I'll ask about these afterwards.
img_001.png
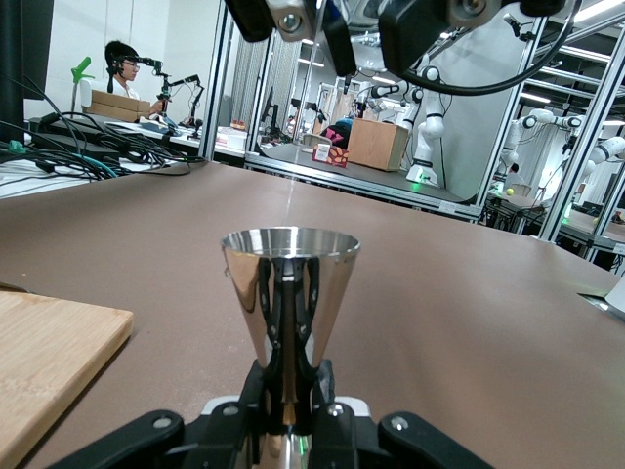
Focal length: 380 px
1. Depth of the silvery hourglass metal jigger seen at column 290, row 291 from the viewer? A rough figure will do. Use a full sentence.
The distance from the camera to the silvery hourglass metal jigger seen at column 290, row 291 is 11 cm.
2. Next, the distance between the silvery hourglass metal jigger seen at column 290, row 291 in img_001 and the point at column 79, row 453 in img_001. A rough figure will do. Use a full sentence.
A straight line from the silvery hourglass metal jigger seen at column 290, row 291 in img_001 to the point at column 79, row 453 in img_001 would be 7 cm long.
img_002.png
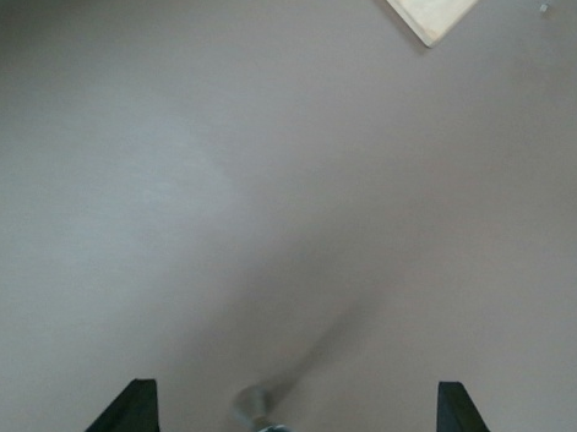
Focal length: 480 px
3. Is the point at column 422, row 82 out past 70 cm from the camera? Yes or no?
No
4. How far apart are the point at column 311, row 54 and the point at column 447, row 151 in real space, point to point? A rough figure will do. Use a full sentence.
A string stretched from the point at column 311, row 54 to the point at column 447, row 151 would measure 20 cm.
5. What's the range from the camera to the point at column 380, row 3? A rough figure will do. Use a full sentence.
The distance from the camera to the point at column 380, row 3 is 54 cm.
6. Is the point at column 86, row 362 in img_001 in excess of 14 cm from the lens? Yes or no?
Yes
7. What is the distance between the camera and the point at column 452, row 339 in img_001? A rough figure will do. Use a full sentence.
The range from the camera to the point at column 452, row 339 in img_001 is 41 cm.
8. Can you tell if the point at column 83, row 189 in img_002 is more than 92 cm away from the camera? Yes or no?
No
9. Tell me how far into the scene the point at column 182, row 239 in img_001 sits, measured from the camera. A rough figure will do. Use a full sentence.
The estimated depth of the point at column 182, row 239 in img_001 from the camera is 51 cm.
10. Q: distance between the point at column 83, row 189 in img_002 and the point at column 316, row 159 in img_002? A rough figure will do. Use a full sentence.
The distance of the point at column 83, row 189 in img_002 from the point at column 316, row 159 in img_002 is about 24 cm.
